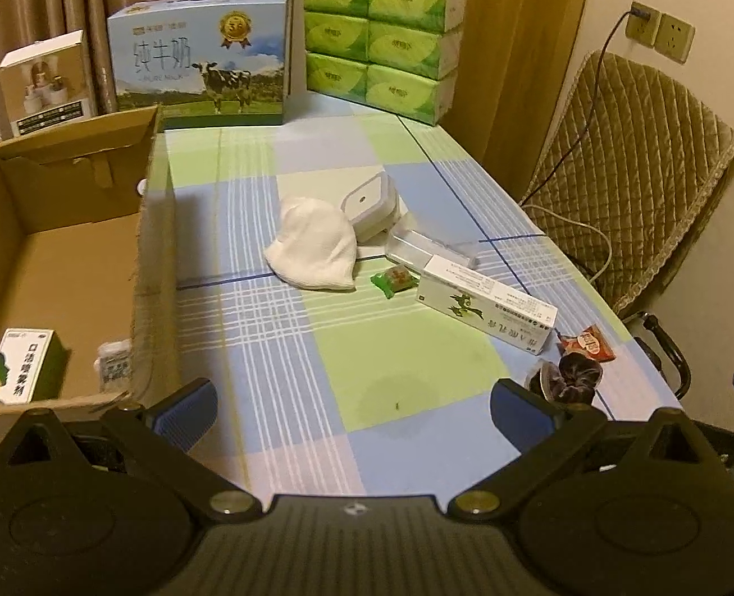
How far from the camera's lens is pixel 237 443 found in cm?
27.3

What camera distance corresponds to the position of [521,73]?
828 millimetres

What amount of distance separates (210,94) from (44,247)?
13.18 inches

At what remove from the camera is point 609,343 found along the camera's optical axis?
371 mm

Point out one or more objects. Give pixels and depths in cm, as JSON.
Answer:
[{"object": "checked tablecloth", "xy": [344, 373], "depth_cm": 32.7}, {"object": "cardboard box", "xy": [52, 266], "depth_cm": 35.6}]

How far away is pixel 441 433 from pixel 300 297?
17.3 cm

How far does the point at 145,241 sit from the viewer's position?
236mm

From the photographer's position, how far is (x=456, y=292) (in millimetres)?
360

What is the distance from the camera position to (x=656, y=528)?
0.043 meters

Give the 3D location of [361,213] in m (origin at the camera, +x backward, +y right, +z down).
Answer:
(-0.405, -0.005, -0.083)

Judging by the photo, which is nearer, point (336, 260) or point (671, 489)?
point (671, 489)

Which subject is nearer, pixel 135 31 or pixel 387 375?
pixel 387 375

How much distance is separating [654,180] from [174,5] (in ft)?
2.933

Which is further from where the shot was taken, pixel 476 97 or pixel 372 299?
pixel 476 97

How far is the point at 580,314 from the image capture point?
39.7 cm

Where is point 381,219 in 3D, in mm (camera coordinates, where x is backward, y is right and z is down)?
(-404, 14, -76)

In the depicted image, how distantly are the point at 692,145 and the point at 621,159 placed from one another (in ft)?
0.585

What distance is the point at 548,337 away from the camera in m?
0.373
